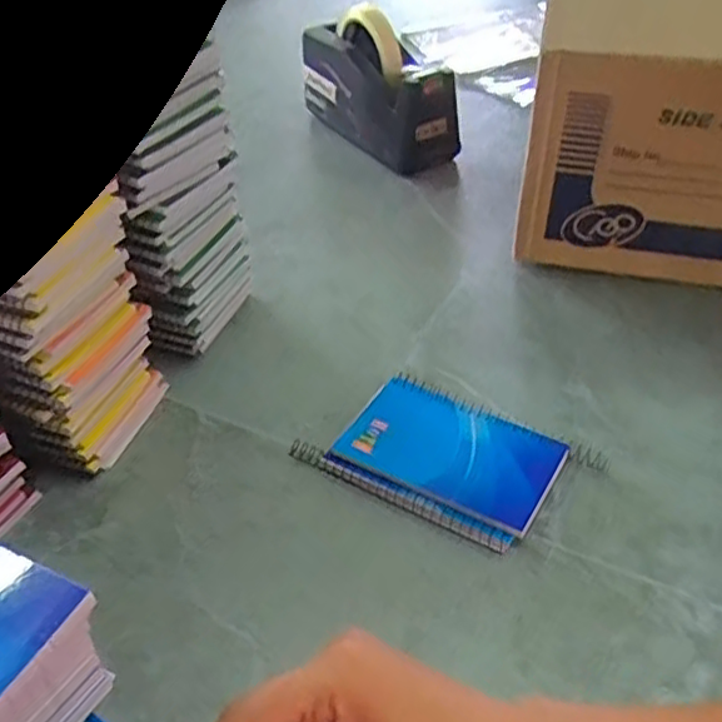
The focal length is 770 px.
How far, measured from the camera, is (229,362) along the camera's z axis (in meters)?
0.588

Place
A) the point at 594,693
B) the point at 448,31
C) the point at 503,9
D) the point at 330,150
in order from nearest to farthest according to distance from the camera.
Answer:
1. the point at 594,693
2. the point at 330,150
3. the point at 503,9
4. the point at 448,31

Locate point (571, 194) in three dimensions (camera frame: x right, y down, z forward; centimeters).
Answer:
(16.6, -13.2, 60.7)

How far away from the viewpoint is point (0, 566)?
26.5cm

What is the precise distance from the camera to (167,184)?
1.656 feet

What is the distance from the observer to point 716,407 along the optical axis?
522 millimetres

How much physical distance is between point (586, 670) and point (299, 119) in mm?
739

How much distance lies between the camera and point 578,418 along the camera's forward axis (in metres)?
0.525

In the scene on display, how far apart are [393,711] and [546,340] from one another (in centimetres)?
38.9

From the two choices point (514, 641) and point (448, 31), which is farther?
point (448, 31)

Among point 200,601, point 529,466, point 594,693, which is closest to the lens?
point 594,693

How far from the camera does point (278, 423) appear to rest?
21.11 inches

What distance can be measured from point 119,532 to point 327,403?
6.57 inches

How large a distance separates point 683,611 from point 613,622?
0.040 meters

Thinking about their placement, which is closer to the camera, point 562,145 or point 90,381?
point 90,381

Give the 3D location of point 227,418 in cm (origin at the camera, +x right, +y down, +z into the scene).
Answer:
(-9.5, 4.1, 54.2)

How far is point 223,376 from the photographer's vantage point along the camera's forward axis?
576 millimetres

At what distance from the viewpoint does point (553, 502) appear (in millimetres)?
470

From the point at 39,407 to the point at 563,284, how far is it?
41.0cm

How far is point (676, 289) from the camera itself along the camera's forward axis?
628mm

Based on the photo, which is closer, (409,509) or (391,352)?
(409,509)

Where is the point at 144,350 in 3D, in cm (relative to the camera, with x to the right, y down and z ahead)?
(-15.0, -0.7, 53.3)

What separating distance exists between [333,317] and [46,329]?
248 millimetres
